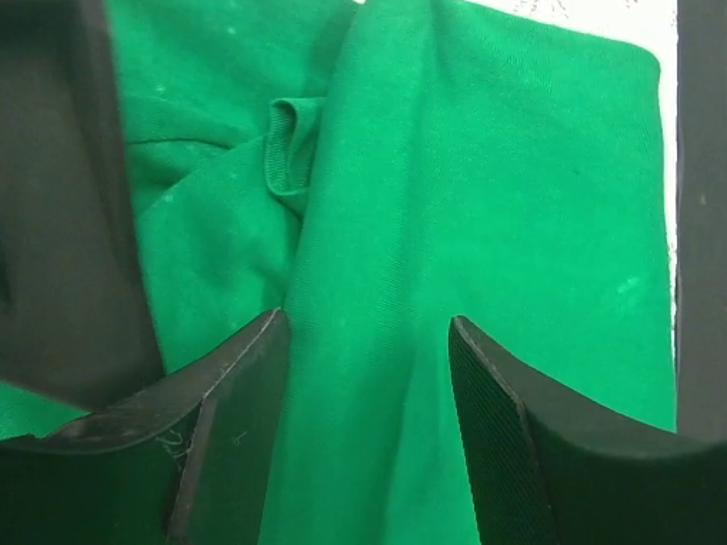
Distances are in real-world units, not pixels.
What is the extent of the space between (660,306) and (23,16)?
0.194 metres

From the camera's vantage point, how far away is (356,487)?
15.0 centimetres

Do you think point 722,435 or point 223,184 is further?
point 722,435

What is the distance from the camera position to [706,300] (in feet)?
0.856

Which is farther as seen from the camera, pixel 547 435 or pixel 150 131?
pixel 150 131

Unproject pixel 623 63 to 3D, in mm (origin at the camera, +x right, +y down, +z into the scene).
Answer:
(95, -76, 200)

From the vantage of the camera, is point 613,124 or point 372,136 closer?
point 372,136

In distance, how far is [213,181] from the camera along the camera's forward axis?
0.154 m

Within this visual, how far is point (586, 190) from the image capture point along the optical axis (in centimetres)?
18.8

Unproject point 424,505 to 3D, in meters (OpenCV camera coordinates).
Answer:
(0.018, 0.067, 0.162)

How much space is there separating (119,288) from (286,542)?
0.084 metres

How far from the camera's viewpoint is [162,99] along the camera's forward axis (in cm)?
15.5

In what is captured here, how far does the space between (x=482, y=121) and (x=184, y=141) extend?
3.67 inches

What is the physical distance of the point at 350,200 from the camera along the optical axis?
15.5 centimetres

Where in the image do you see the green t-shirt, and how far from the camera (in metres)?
(537, 167), 0.185 metres

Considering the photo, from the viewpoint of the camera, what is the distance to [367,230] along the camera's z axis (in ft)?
0.510

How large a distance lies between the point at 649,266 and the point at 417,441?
0.101 meters

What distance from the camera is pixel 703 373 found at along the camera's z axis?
10.02 inches
